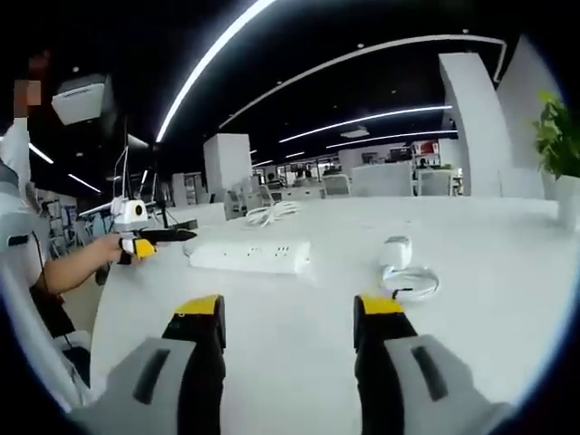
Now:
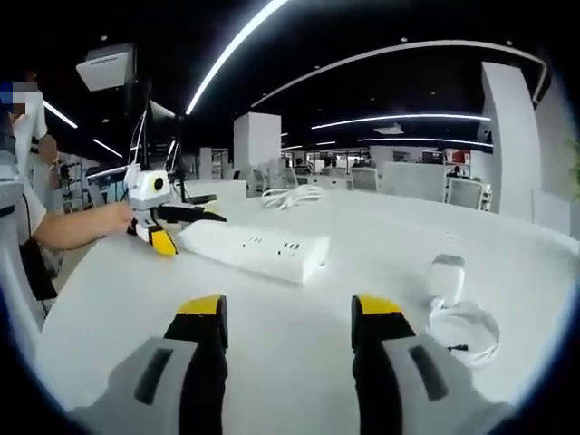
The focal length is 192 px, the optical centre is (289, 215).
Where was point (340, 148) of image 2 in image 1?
[309, 157]
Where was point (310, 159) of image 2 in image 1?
[281, 173]
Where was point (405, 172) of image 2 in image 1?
[373, 173]
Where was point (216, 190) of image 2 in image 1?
[195, 215]
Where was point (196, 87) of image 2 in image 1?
[165, 114]
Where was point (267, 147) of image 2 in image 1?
[238, 166]
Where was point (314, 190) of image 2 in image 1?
[290, 205]
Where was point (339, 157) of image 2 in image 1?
[309, 166]
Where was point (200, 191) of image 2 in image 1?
[180, 218]
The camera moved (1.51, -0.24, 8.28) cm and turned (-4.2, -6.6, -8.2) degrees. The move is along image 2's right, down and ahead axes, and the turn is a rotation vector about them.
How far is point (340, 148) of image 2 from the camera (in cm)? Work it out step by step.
Match in image 1: (309, 157)
Lens distortion: small
With the camera's turn undone = (309, 157) rotated by (4.2, 6.6, 8.2) degrees = (342, 145)
Disparity in y = 145 - 148 = -3 px, too small to triangulate
Depth ≈ 485.0 cm
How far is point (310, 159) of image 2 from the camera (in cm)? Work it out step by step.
Match in image 1: (281, 173)
Lens distortion: small
With the camera's turn undone = (281, 173) rotated by (4.2, 6.6, 8.2) degrees = (310, 159)
Disparity in x = 310 - 310 = 0 px, too small to triangulate
Depth ≈ 518.1 cm
